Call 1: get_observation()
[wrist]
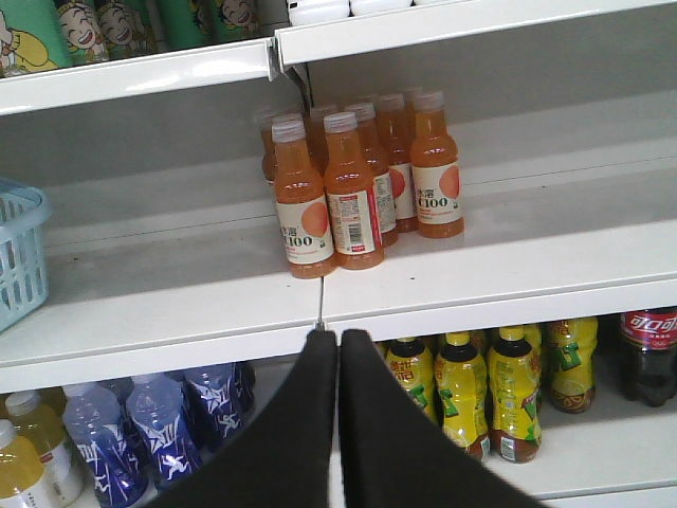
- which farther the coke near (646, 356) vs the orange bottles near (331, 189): coke
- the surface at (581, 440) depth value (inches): 29.0
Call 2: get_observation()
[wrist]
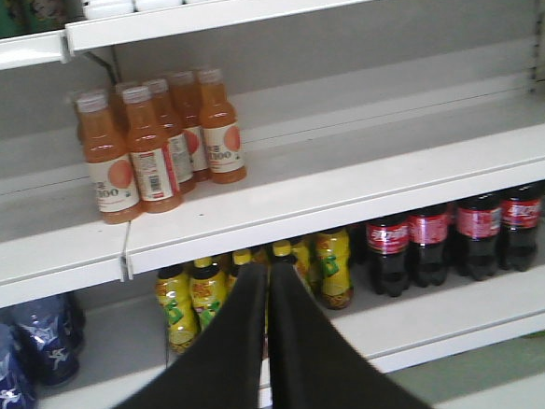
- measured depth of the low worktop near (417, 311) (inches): 35.1
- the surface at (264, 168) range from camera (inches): 33.7
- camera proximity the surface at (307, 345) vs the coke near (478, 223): surface at (307, 345)
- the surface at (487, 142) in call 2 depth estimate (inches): 32.5
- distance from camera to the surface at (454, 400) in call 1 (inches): 27.1
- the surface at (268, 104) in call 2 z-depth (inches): 37.4
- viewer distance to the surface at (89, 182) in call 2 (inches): 36.0
